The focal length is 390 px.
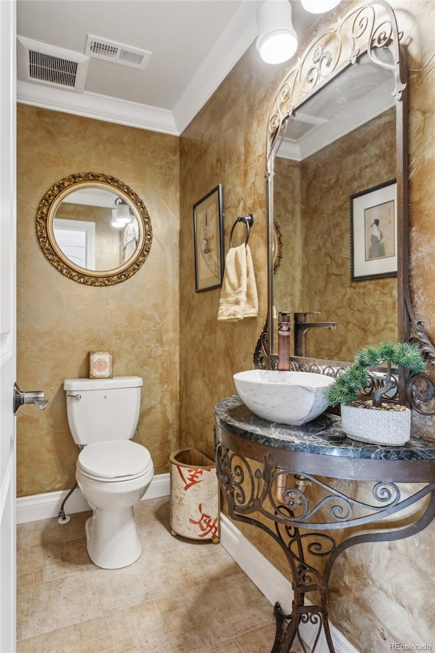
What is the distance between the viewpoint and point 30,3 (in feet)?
5.81

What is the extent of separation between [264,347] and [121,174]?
166 centimetres

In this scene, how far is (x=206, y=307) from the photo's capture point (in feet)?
7.62

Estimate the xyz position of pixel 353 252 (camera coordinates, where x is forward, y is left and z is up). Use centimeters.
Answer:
(124, -43, 24)

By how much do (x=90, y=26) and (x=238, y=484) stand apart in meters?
2.17

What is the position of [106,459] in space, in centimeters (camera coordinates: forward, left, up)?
(197, 56, -67)

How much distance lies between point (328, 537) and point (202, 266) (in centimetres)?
157

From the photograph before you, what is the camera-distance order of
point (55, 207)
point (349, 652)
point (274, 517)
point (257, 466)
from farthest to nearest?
point (55, 207), point (257, 466), point (349, 652), point (274, 517)

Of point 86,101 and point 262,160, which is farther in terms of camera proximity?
point 86,101

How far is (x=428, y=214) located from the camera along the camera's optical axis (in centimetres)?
102

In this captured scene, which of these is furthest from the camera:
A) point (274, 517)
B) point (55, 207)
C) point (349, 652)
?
point (55, 207)

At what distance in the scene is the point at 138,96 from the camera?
250cm

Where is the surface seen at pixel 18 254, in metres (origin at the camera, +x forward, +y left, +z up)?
(2.34, 1.19, 0.43)

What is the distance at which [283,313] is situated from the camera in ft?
5.06

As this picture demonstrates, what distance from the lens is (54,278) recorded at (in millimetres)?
2436

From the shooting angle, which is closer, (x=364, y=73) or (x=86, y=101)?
(x=364, y=73)

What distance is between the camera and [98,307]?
2.55 metres

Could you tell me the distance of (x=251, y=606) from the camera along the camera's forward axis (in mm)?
1622

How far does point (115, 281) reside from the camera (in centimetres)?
258

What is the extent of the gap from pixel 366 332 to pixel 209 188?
1.43 metres

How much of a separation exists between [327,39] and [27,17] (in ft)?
4.75

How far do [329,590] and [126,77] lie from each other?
2704mm

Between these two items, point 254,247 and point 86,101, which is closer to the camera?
point 254,247
